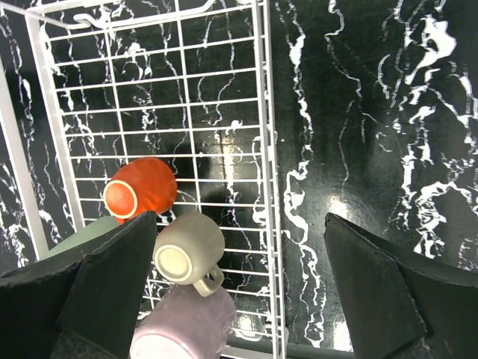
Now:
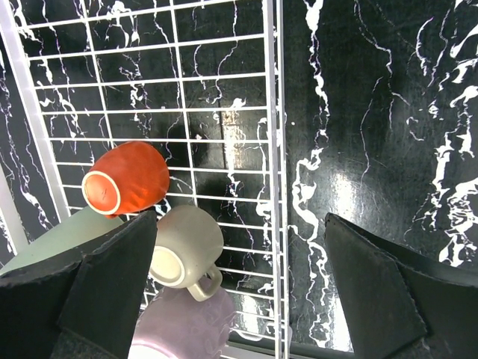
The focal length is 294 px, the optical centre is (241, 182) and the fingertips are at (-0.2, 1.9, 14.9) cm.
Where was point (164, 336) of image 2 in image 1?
[174, 326]
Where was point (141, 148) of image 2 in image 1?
[153, 162]
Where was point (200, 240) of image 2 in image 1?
[205, 240]
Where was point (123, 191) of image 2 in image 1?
[139, 196]
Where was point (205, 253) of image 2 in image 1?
[209, 252]
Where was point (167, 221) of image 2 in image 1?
[176, 224]
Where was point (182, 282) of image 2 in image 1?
[189, 277]
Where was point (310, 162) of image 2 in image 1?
[298, 173]
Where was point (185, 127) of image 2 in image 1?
[191, 144]
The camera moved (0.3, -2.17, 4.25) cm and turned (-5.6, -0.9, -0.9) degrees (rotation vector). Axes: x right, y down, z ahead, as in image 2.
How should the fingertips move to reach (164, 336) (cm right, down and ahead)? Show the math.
Same point in image 1: (174, 326)
Lens distortion: small
With the camera's turn undone = (174, 326) rotated by (5.6, 0.9, 0.9) degrees = (180, 291)
Shift in y = 291 - 336 = -45 px
Pixels from centre = 291 - 182 = 109 px
Depth = (focal length * move down - pixels from centre * move ahead) / shift = (294 * (-2.17) - 109 * 4.25) / (-45) = (-637.98 - 463.25) / (-45) = -1101.23 / (-45) = 24.5 cm
Right of the camera ~ -6.5 cm
Down from the camera ~ 13.0 cm
From the fingertips = (right, down, depth) - fingertips = (-6.5, 13.0, 24.5) - (-0.2, 1.9, 14.9) = (-6.3, 11.1, 9.6) cm
Between the fingers? no
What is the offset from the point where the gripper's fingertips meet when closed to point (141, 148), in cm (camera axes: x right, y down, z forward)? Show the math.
Same point in image 1: (153, 162)
Lens distortion: small
With the camera's turn undone = (153, 162) rotated by (5.6, 0.9, 0.9) degrees = (158, 132)
Shift in x = 158 - 141 = 17 px
Pixels from centre = 158 - 241 = -83 px
Depth = (focal length * move right - pixels from centre * move ahead) / shift = (294 * 0.3 - (-83) * 4.25) / 17 = (88.2 - (-352.75)) / 17 = 440.95 / 17 = 25.9 cm
Right of the camera = (x - centre x) * depth / focal length = (141 - 241) * 25.9 / 294 = -8.8 cm
Down from the camera = (y - centre y) * depth / focal length = (148 - 182) * 25.9 / 294 = -3.0 cm
From the fingertips = (right, down, depth) - fingertips = (-8.8, -3.0, 25.9) - (-0.2, 1.9, 14.9) = (-8.6, -4.9, 11.0) cm
Between the fingers? no
